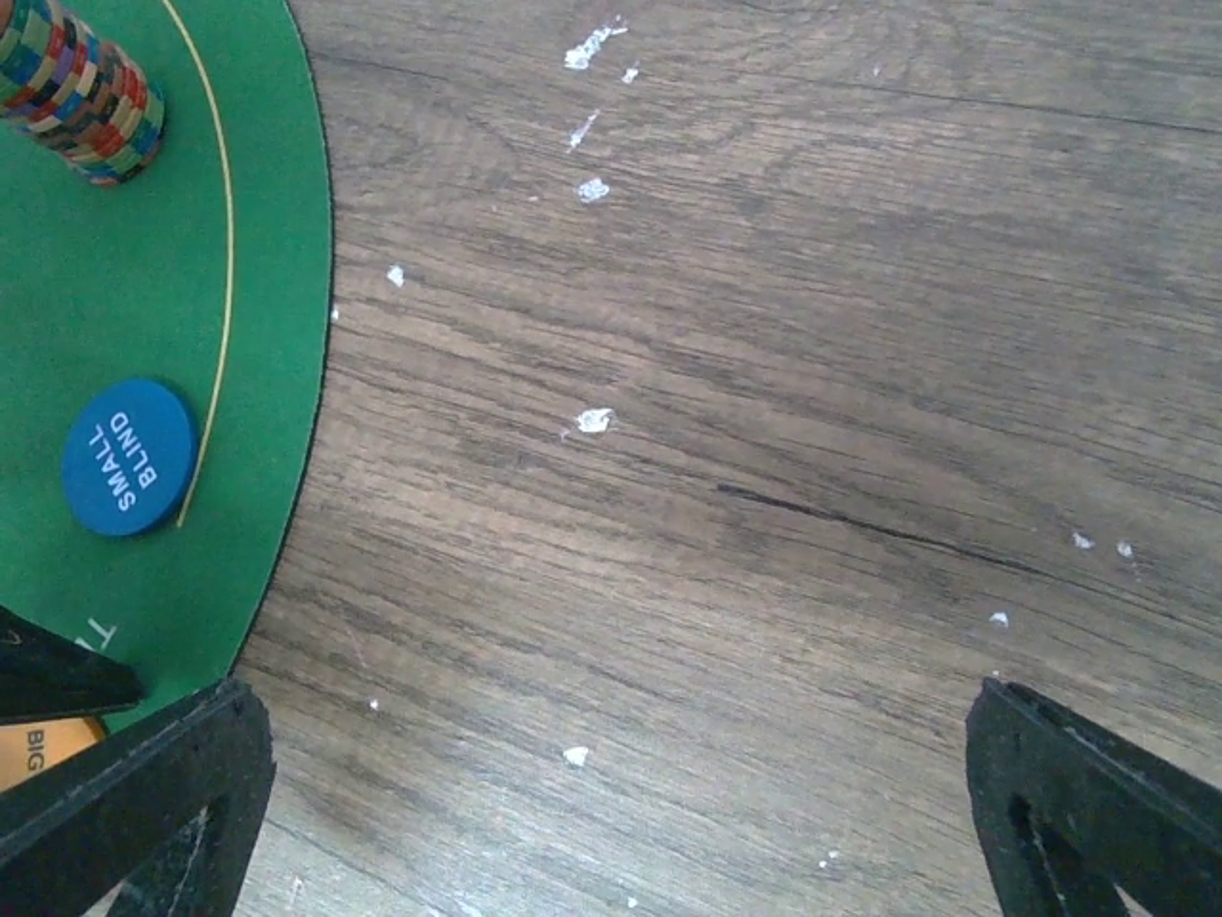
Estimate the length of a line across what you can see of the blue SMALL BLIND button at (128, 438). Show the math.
True size ≈ 4.9 cm
Opposite edges: (128, 381), (128, 535)
Size in the image = 535 − 381 = 154 px
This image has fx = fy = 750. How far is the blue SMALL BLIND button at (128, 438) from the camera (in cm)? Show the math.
Depth = focal length × true size ÷ size in the image = 750 × 4.9 ÷ 154 = 23.9 cm
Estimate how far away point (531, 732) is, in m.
0.189
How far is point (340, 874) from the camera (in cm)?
19.6
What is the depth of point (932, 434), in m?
0.177
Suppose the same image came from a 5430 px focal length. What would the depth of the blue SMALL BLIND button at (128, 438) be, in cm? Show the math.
Depth = focal length × true size ÷ size in the image = 5430 × 4.9 ÷ 154 = 172.8 cm
